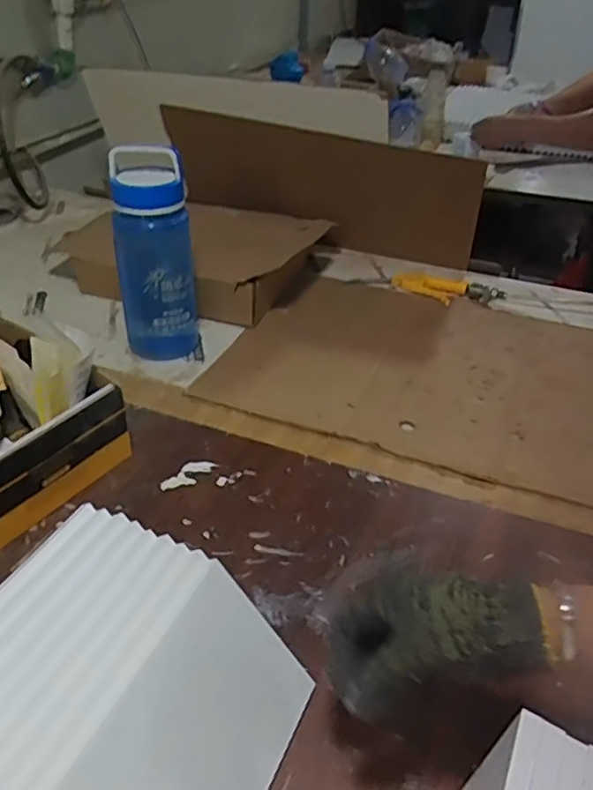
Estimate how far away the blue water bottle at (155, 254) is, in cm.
86.4
